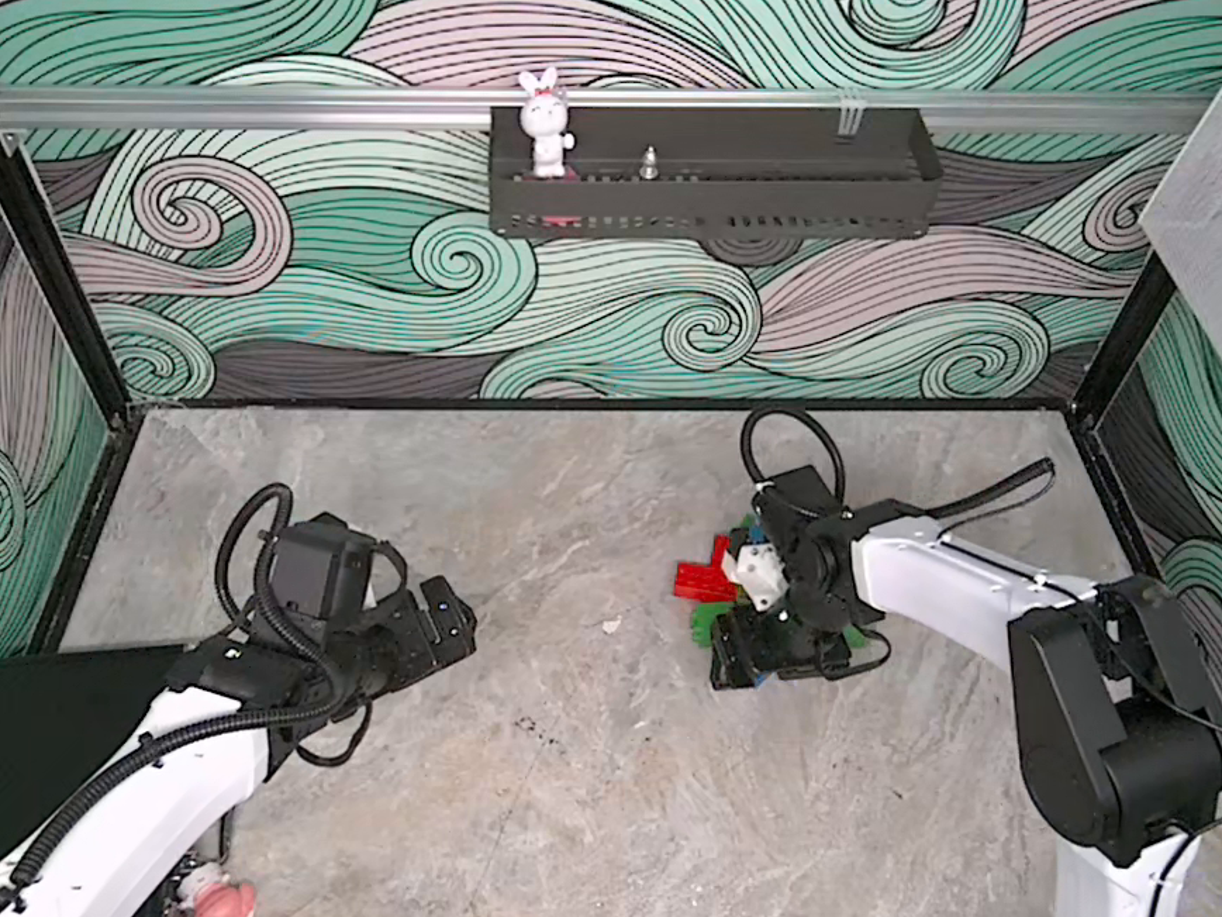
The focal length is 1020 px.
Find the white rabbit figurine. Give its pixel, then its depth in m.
(544, 116), 0.907 m
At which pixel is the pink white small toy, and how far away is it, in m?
(210, 909), 0.827 m
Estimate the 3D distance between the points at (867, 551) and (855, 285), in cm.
53.9
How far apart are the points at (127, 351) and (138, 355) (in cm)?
1.4
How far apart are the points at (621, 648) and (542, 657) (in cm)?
7.9
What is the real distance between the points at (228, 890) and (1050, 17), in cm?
104.2
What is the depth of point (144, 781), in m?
0.518
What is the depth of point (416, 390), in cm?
125.4
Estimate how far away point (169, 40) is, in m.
0.937
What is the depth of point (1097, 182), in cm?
105.4
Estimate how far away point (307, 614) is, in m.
0.645
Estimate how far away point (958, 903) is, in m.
0.859
